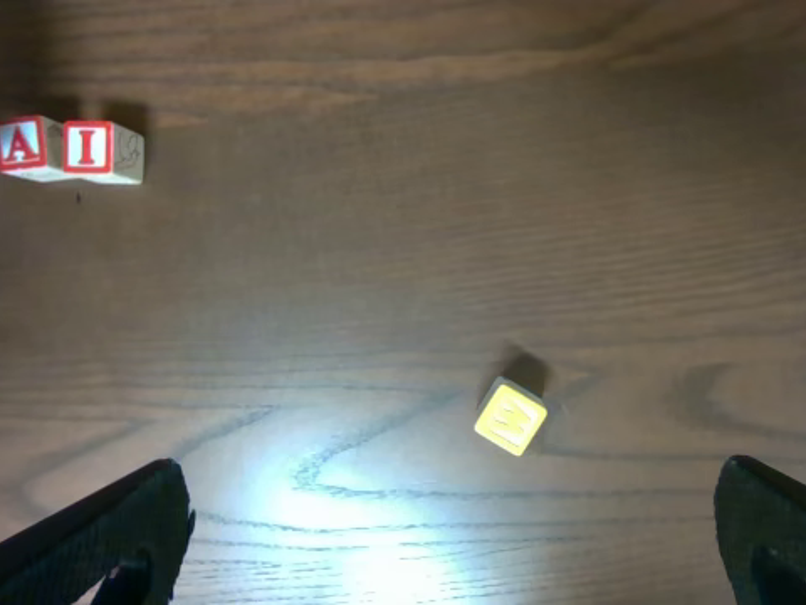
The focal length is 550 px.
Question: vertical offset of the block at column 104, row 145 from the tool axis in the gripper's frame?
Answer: Move 0.9 inches up.

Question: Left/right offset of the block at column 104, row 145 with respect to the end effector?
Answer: 7.6 inches to the left, more or less.

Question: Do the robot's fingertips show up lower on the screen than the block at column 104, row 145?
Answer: Yes.

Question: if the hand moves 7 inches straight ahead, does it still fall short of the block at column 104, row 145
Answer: yes

